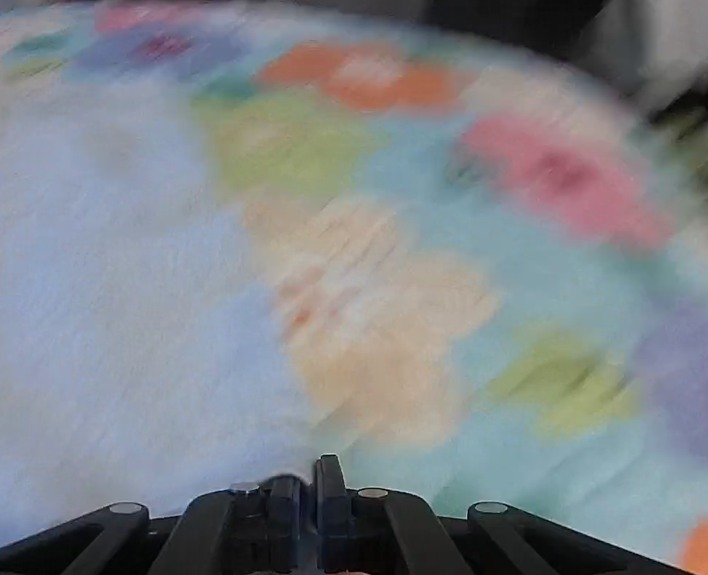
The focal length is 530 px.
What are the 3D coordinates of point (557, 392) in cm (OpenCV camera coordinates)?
(8.0, 3.9, 20.1)

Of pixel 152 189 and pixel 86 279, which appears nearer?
pixel 86 279

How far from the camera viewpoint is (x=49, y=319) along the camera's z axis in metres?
0.184

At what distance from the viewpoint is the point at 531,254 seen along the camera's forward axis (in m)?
0.269

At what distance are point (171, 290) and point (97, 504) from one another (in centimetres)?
9.3

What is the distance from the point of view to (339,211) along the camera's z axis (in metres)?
0.266

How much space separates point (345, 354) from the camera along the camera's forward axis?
0.197 meters

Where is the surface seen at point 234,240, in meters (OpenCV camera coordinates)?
(-0.052, -0.021, 0.235)

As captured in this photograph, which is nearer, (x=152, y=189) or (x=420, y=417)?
(x=420, y=417)

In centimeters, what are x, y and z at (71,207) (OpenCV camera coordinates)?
(-13.5, -4.2, 23.8)

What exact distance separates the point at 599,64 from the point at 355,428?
0.928m

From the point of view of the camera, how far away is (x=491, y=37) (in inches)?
31.87

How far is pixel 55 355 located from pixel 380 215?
0.163 m

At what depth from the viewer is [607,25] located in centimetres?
81.1

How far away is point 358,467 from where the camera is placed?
0.534ft

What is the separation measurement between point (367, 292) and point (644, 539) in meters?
0.145

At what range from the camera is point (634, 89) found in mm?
831

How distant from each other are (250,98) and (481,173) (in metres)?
0.162

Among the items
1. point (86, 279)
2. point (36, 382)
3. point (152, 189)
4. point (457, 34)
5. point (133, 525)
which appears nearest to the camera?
point (133, 525)

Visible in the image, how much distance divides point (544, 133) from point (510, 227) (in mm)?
166

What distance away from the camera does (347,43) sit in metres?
0.494

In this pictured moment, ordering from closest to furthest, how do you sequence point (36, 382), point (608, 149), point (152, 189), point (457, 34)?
point (36, 382)
point (152, 189)
point (608, 149)
point (457, 34)

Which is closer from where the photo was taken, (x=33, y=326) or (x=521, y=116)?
(x=33, y=326)
